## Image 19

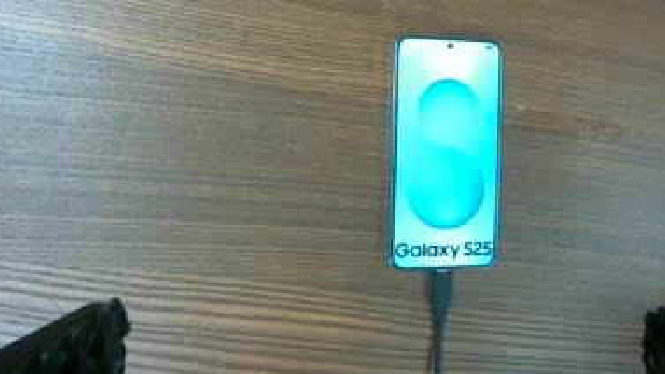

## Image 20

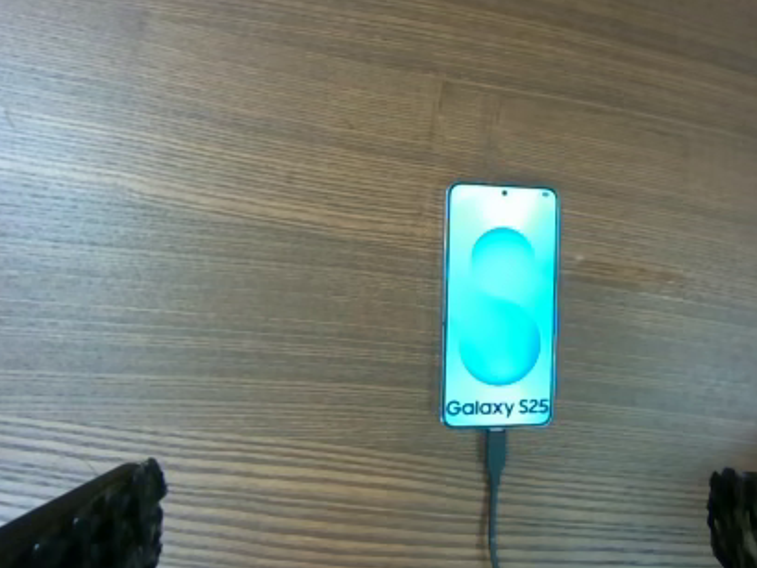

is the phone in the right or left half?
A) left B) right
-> B
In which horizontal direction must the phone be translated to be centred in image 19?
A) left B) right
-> A
